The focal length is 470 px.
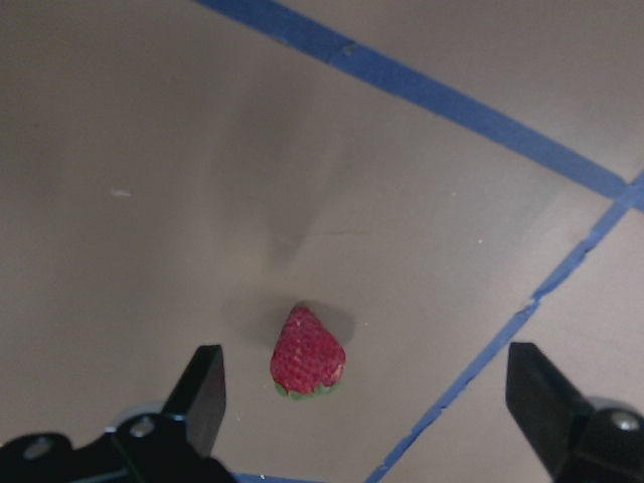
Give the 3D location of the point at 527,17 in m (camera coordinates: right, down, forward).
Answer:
(0.063, -0.071, 0.149)

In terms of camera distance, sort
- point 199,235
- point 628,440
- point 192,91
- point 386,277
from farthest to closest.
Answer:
point 386,277, point 199,235, point 192,91, point 628,440

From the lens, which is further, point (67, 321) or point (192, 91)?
point (67, 321)

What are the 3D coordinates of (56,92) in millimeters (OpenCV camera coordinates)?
(-81, -44, 139)

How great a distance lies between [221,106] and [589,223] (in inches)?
6.31

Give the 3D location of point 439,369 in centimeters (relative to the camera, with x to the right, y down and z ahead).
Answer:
(5.7, 6.7, 24.4)

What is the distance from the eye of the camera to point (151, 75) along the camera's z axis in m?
0.141

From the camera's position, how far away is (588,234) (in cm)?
20.7

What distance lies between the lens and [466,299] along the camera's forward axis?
0.714 ft

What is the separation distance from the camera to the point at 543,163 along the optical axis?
182 millimetres

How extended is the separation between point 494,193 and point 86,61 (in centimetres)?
14.8

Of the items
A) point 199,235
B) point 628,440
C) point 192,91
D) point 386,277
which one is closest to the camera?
point 628,440

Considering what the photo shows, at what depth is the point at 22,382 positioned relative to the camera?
0.202 metres

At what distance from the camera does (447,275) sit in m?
0.206

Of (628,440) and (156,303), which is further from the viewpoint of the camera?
(156,303)

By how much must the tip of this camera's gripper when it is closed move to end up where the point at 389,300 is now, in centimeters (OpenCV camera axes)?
(1.5, -1.2, 5.0)

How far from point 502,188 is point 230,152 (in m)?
0.105

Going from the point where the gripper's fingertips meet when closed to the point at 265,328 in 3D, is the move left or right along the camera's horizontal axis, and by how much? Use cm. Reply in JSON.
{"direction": "left", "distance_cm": 4.0}

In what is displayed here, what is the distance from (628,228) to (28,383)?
0.272m

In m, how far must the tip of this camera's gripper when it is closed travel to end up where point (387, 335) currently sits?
0.066

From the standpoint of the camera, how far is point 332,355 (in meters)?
0.193

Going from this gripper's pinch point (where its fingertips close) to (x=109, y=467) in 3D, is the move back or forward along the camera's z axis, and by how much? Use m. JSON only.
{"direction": "back", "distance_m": 0.067}

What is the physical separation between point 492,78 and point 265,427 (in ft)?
0.651

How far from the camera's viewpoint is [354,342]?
0.727 feet

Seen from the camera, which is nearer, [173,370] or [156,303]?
[156,303]

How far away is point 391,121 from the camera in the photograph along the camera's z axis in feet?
0.530

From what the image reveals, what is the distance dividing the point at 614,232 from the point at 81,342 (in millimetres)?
235
